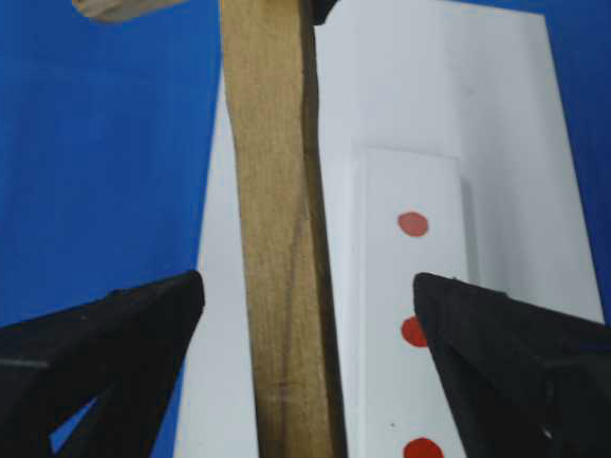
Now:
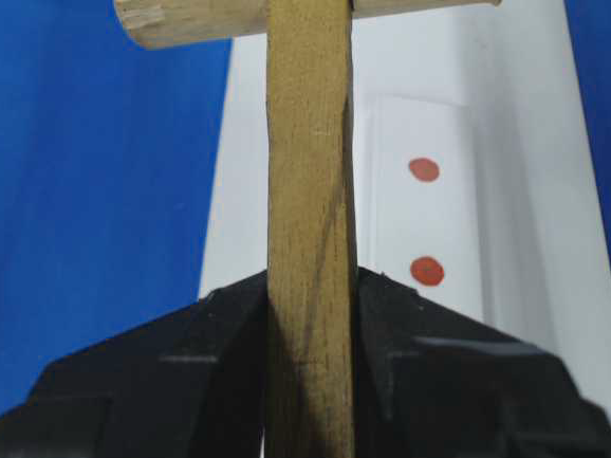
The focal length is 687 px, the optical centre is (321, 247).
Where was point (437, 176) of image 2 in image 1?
[426, 230]
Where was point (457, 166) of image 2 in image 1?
[446, 220]
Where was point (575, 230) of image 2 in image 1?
[567, 283]
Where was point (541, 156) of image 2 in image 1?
[532, 206]
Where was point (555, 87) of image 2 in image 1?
[544, 134]
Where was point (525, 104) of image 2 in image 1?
[515, 152]
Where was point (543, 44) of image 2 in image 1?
[532, 91]
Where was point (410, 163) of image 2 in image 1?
[399, 217]
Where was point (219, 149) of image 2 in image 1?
[203, 205]
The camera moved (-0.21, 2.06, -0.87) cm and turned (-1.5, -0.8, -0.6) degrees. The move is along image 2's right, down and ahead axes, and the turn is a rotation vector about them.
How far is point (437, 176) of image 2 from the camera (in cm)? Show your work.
Match in image 1: (426, 230)
Lens distortion: small
With the camera's turn undone = (426, 230) rotated by (1.5, 0.8, 0.6) degrees = (436, 213)
Disparity in y = 213 - 176 = 37 px
Pixels from centre = 213 - 247 = -34 px
Depth = (focal length * move down - pixels from centre * move ahead) / disparity = (687 * 2.06 - (-34) * (-0.87)) / 37 = (1415.22 - 29.58) / 37 = 1385.64 / 37 = 37.4 cm
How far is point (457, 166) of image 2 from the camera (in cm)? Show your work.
Match in image 1: (446, 220)
Lens distortion: small
With the camera's turn undone = (446, 220) rotated by (1.5, 0.8, 0.6) degrees = (456, 203)
Disparity in y = 203 - 166 = 37 px
Pixels from centre = 203 - 247 = -44 px
Depth = (focal length * move down - pixels from centre * move ahead) / disparity = (687 * 2.06 - (-44) * (-0.87)) / 37 = (1415.22 - 38.28) / 37 = 1376.94 / 37 = 37.2 cm
